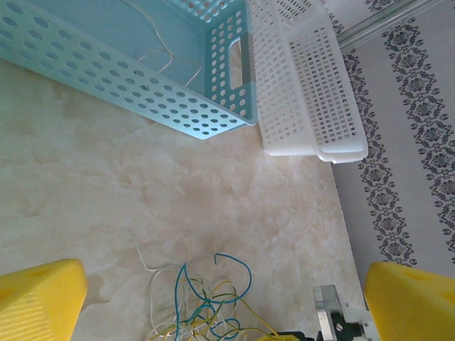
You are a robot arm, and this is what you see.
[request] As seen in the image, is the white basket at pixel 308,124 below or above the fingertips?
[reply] Above
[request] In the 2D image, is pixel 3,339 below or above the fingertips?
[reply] Below
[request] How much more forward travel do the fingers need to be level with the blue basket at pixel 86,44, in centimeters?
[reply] 15.7 centimeters
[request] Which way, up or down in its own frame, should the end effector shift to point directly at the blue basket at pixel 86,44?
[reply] Up
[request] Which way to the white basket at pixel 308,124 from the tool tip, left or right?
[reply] Right
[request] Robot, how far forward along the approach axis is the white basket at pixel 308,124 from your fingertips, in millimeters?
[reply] 304 millimeters
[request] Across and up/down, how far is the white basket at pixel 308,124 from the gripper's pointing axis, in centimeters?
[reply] 11.5 centimeters right; 3.7 centimeters down
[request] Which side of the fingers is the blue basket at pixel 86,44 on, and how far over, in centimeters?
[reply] 10.3 centimeters left
